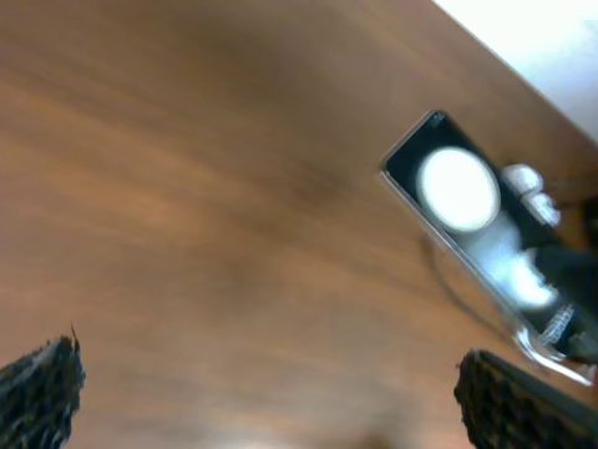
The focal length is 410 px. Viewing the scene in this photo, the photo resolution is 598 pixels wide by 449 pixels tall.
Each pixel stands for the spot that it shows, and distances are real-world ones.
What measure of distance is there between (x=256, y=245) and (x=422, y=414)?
1.055 feet

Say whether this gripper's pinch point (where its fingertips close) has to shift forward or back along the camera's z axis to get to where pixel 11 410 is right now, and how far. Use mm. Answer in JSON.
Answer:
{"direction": "back", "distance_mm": 28}

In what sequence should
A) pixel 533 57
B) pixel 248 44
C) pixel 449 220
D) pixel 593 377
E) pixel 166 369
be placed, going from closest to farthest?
pixel 449 220
pixel 166 369
pixel 248 44
pixel 533 57
pixel 593 377

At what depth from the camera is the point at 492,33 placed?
27.72 inches

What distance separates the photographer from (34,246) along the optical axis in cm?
31.5

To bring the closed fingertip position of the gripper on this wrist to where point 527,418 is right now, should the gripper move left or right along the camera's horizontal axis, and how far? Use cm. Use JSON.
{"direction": "right", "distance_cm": 4.9}

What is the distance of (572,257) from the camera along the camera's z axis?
10.52 inches

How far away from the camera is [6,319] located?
29.8 centimetres

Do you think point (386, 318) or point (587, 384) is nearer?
point (386, 318)

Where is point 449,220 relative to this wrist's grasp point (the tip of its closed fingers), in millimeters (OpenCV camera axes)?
(99, -37, 163)

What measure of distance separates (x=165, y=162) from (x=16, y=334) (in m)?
0.190

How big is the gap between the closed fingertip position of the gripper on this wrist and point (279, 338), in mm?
344

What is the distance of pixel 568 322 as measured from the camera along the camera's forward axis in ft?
0.898

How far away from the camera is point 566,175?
33.23 inches

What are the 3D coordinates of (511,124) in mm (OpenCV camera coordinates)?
(385, -182, 751)

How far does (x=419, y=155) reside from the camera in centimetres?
26.3

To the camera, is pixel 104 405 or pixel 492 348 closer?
pixel 104 405

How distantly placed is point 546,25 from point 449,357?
21.63 inches

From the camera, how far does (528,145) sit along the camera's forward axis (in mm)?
775

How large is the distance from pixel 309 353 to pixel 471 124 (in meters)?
0.473

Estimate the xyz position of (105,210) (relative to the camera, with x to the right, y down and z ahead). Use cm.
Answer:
(-17.2, -1.3, 34.9)

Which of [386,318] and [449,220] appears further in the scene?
[386,318]

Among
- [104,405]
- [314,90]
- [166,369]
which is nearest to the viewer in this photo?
[104,405]

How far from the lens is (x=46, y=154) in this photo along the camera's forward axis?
0.329 m

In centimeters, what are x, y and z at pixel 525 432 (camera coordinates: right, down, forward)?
(4.4, 4.0, 8.0)

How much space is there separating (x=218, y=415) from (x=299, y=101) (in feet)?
1.165

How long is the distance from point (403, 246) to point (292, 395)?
0.245 metres
